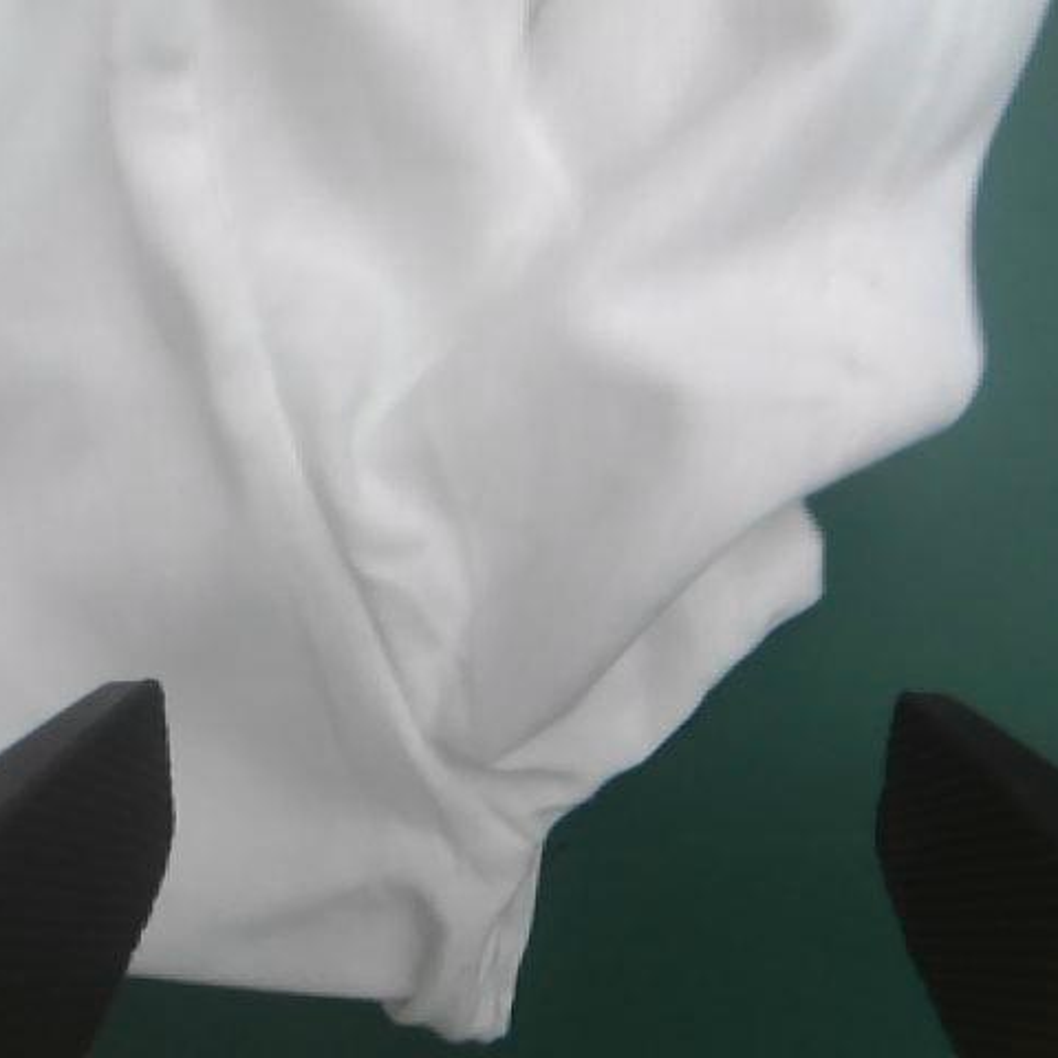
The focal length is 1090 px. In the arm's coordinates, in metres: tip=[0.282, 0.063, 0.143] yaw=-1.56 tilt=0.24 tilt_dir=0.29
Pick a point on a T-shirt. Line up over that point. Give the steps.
T-shirt: pixel (474, 508)
Going straight down, the gripper lands at: (549, 608)
Gap right in the picture ≈ -0.014 m
Gap up in the picture ≈ 0.017 m
Picture right, in the arm's axes = (cos(yaw), sin(yaw)) = (cos(-1.56), sin(-1.56)) = (0.011, -1.000)
Picture up, in the arm's axes = (-sin(yaw), cos(yaw)) = (1.000, 0.011)
Move = gap right · picture right + gap up · picture up = -0.014 · (0.011, -1.000) + 0.017 · (1.000, 0.011) = (0.017, 0.014) m
New position = tip + move = (0.282, 0.063) + (0.017, 0.014) = (0.299, 0.077) m
Length of the move = √(0.017² + 0.014²) = 0.022 m
Lined up before the move (within 0.02 m)? 0.022 ≥ 0.02, so no
